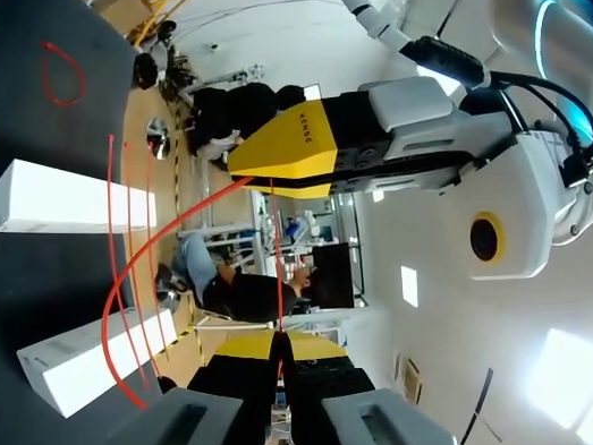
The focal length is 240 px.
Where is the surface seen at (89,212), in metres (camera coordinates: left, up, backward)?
(0.258, 0.015, -0.215)

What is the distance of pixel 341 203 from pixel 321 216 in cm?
62.5

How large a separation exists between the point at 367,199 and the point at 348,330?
115.63 inches

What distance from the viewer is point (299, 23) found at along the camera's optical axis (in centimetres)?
193.6

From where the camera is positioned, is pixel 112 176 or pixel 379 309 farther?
pixel 379 309

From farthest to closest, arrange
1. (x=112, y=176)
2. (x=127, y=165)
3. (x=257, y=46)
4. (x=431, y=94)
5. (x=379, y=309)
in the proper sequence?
(x=379, y=309)
(x=257, y=46)
(x=127, y=165)
(x=112, y=176)
(x=431, y=94)

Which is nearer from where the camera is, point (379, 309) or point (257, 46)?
point (257, 46)

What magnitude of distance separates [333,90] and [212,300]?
3624 mm

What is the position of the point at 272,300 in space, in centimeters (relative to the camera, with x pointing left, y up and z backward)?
(14.1, -47.4, -139.1)

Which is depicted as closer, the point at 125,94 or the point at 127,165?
the point at 125,94

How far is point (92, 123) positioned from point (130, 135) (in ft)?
4.63

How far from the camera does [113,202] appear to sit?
26.6 cm

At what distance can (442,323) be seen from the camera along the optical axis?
234.9 centimetres

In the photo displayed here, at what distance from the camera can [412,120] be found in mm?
75

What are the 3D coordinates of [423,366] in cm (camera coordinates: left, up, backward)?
(-193.0, -210.8, -271.4)

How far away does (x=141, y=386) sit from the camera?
1.069 ft

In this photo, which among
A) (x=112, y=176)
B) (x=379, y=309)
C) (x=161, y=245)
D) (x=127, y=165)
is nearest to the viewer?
(x=112, y=176)

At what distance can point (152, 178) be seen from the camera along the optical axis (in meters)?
1.64

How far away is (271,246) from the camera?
6.121 ft

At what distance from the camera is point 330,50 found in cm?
248.4

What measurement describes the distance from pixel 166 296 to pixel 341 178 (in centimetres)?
185.0

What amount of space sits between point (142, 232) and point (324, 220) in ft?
15.53

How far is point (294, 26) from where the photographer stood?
1.99 m
